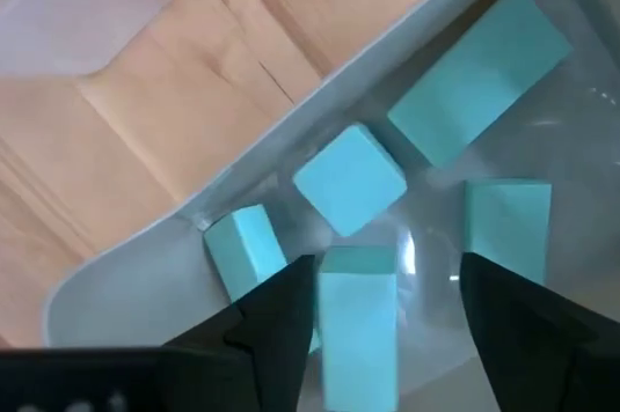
<question>For a vector drawn from the light blue cube seen at column 351, row 182 to the blue block seen at column 513, row 46 in image coordinates, does its horizontal component point right or left?
[A] left
[B] right</question>
<answer>[B] right</answer>
<question>If the image is read out row by row starting from the top, is the light blue cube seen at column 351, row 182 reached after the blue block seen at column 513, row 46?
[A] no
[B] yes</question>
<answer>[B] yes</answer>
<question>If a scanner swept across the photo starting from its left edge, which would it reach first, the blue block seen at column 513, row 46 or the light blue cube seen at column 351, row 182?
[A] the blue block
[B] the light blue cube</question>
<answer>[B] the light blue cube</answer>
<question>If y counts upward from the bottom of the image, does min(y of the light blue cube seen at column 351, row 182, y of the blue block seen at column 513, row 46) equal the y of the light blue cube seen at column 351, row 182?
[A] yes
[B] no</question>
<answer>[A] yes</answer>
